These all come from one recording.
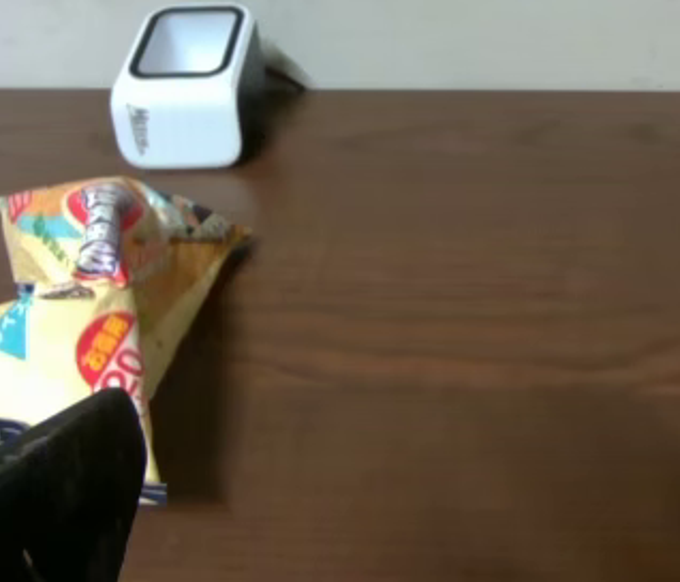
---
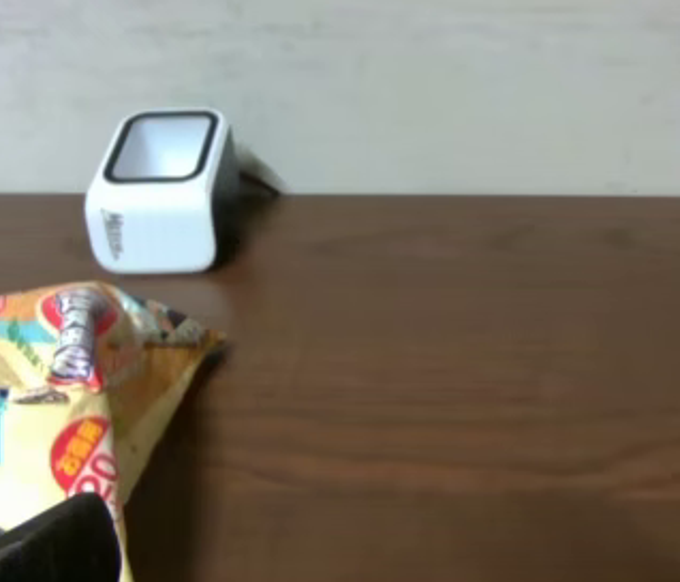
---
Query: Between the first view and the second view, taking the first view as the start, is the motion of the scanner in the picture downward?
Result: yes
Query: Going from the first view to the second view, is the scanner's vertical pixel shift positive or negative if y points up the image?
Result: negative
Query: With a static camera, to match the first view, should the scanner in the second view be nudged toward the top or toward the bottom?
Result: toward the top
